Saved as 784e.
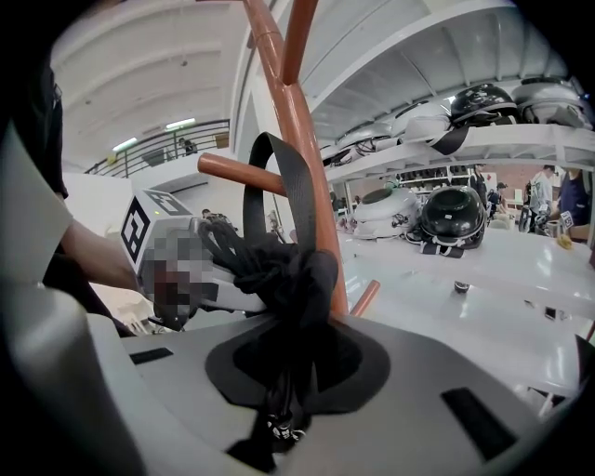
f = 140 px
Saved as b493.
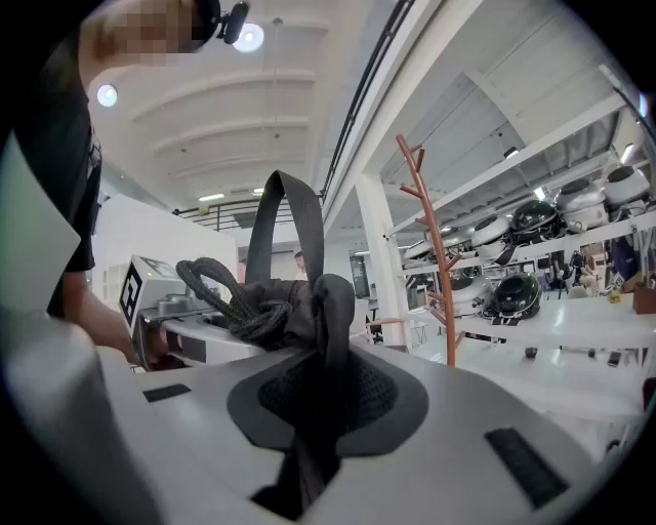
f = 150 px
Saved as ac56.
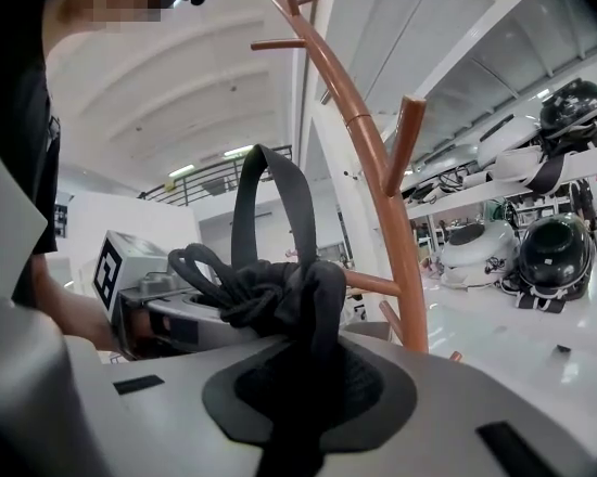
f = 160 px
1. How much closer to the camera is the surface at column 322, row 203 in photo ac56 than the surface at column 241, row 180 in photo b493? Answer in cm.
92.5 cm
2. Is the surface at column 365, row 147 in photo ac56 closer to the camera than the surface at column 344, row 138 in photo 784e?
yes
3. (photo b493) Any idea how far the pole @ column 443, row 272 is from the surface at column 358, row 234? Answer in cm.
438.1 cm
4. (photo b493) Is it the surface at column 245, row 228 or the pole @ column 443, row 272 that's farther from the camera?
the surface at column 245, row 228
